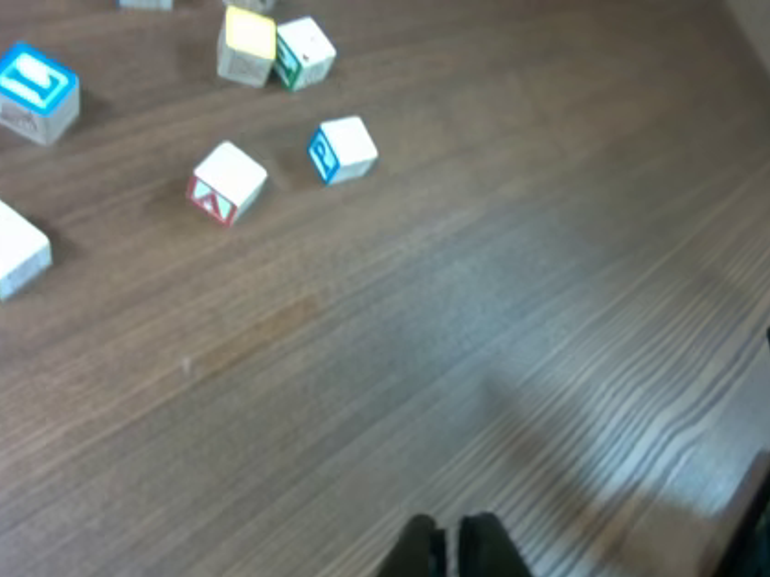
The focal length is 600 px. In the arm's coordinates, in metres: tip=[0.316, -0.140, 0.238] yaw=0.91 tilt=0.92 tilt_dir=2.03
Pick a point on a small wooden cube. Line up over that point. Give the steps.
Small wooden cube: at (30, 85)
Where the gripper would land: (212, 541)
Error right in the picture ≈ -0.119 m
Error up in the picture ≈ 0.210 m
Picture right, in the arm's axes = (cos(yaw), sin(yaw)) = (cos(0.91), sin(0.91)) = (0.614, 0.790)
Picture up, in the arm's axes = (-sin(yaw), cos(yaw)) = (-0.790, 0.614)
Move = error right × picture right + error up × picture up = -0.119 × (0.614, 0.790) + 0.210 × (-0.790, 0.614) = (-0.239, 0.035) m
New position = tip + move = (0.316, -0.140) + (-0.239, 0.035) = (0.077, -0.105) m
Distance to move = √((-0.239)² + 0.035²) = 0.242 m
Lined up before the move (within 0.02 m)? 0.242 ≥ 0.02, so no
